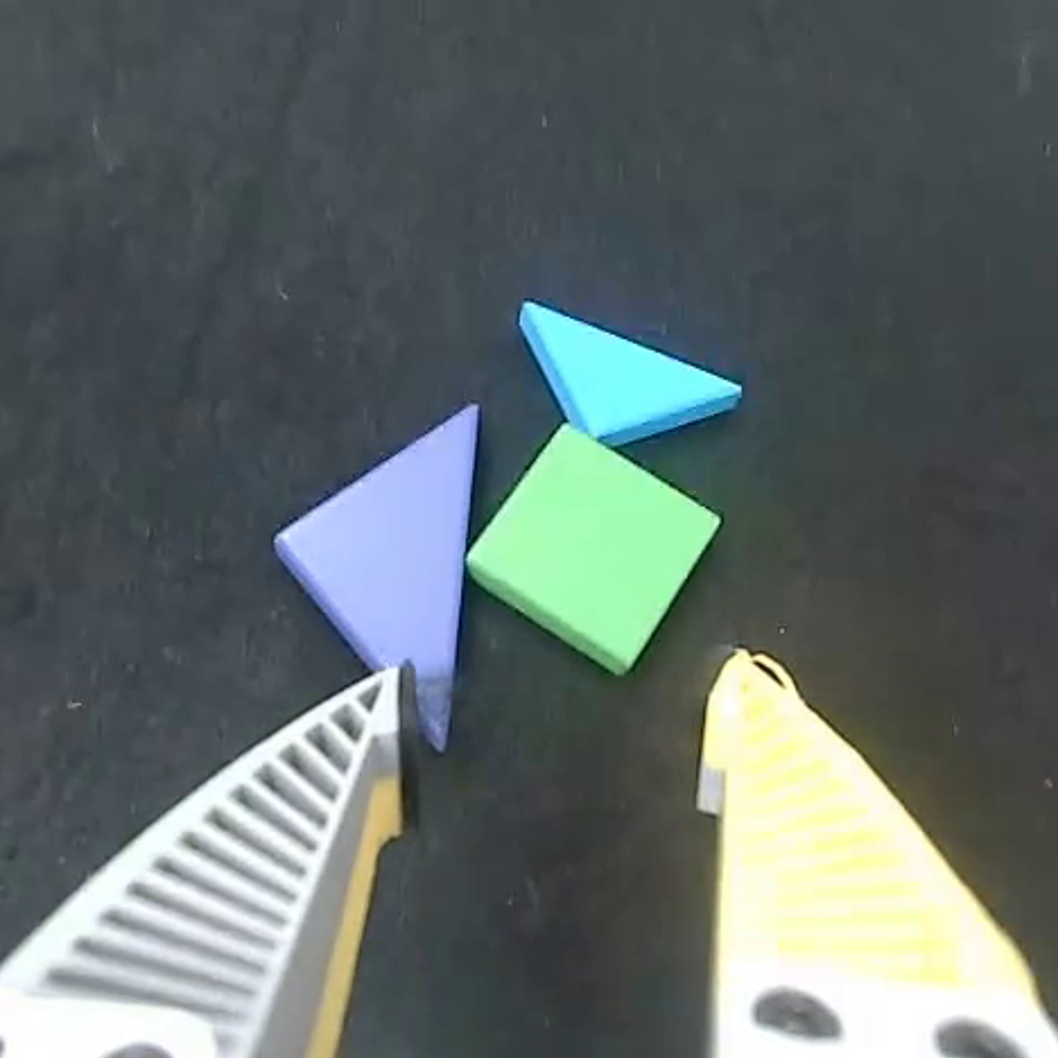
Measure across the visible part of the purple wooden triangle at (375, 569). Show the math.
Physical size ≈ 3.2 cm
Edges: (281, 560), (461, 578)
Apparent size = sqrt((461 - 281)^2 + (578 - 560)^2) = 181 px
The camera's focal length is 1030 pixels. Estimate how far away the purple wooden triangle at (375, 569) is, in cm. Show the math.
Depth = focal length * physical size / apparent size = 1030 * 3.2 / 181 = 18.2 cm
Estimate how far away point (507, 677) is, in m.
0.184
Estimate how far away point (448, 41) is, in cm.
24.5
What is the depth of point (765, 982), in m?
0.076
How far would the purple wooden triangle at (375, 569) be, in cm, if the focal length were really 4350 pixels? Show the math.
Depth = focal length * physical size / apparent size = 4350 * 3.2 / 181 = 76.9 cm
